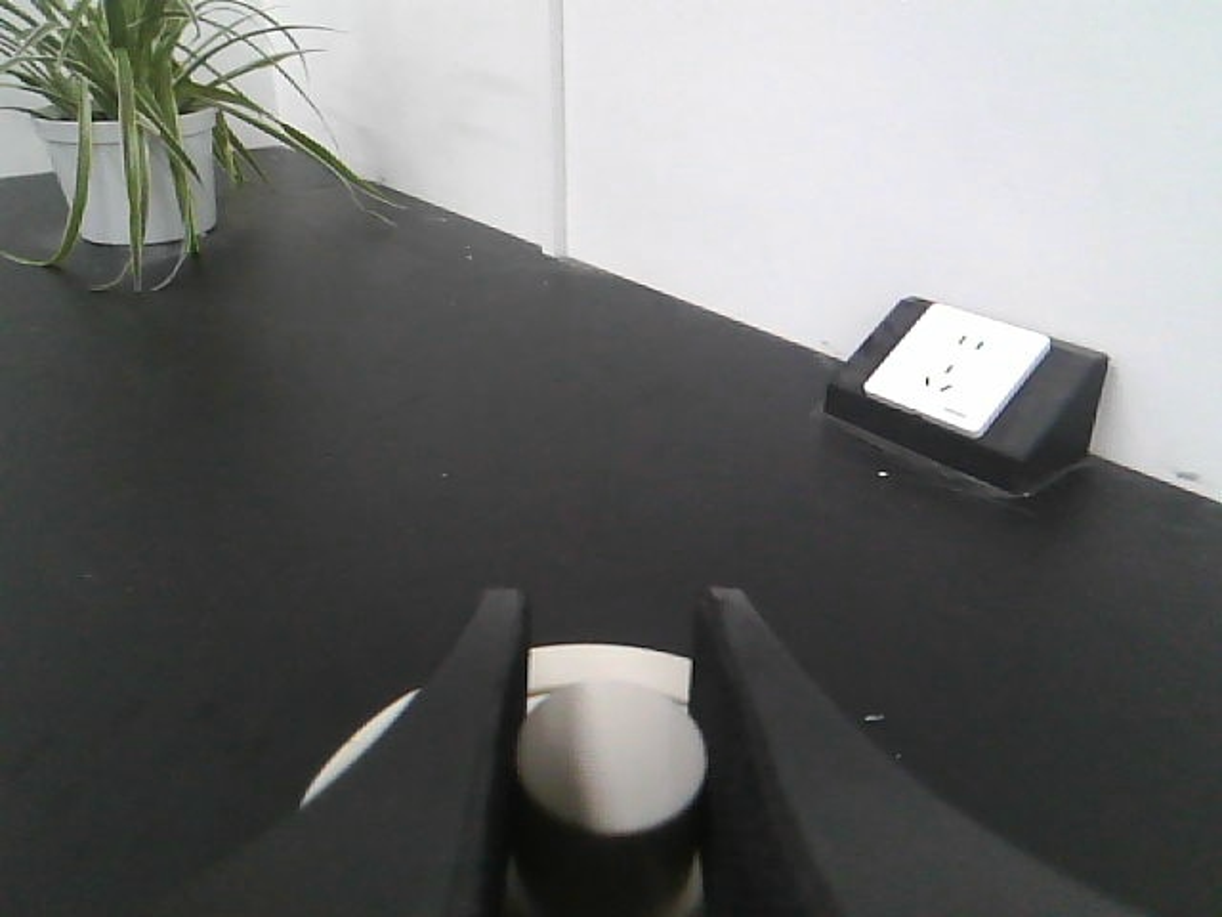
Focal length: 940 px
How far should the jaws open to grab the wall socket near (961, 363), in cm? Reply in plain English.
Width-wise, the wall socket near (961, 363) comes in at 9.0 cm.
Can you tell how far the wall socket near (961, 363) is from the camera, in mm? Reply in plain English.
The camera sees the wall socket near (961, 363) at a depth of 631 mm.
